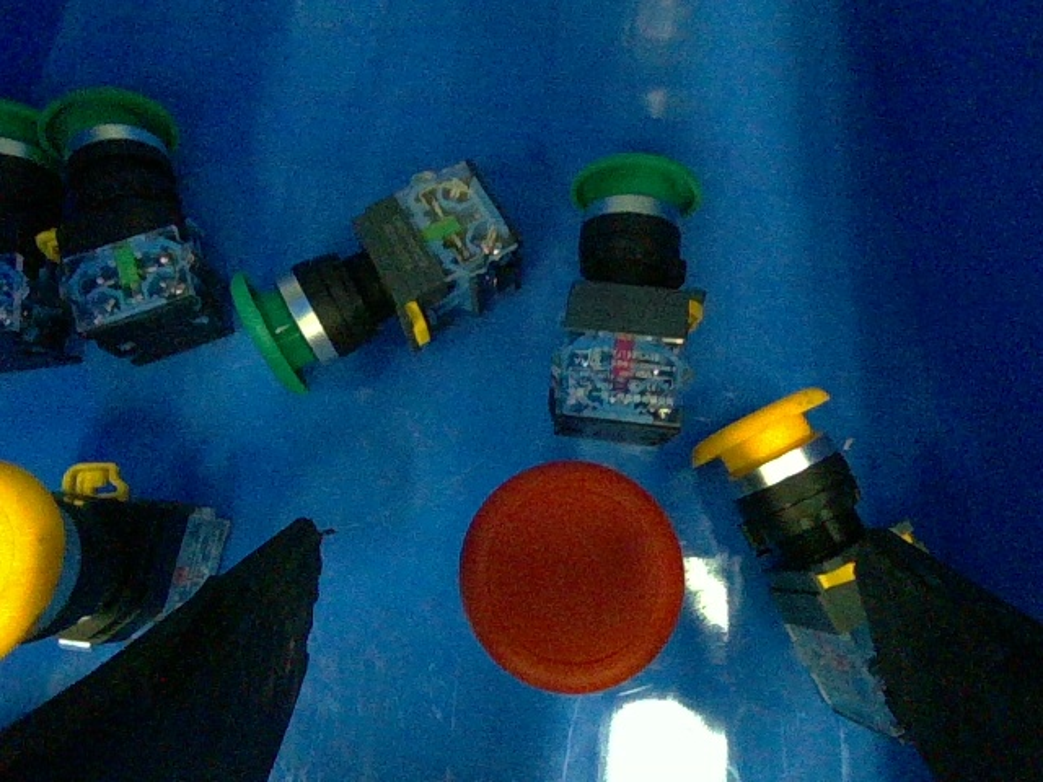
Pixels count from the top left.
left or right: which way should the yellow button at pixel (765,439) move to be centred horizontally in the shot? left
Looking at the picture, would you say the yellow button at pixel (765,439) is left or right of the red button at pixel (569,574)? right
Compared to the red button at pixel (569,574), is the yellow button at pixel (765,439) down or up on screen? up
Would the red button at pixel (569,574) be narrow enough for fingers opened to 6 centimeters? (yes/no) yes
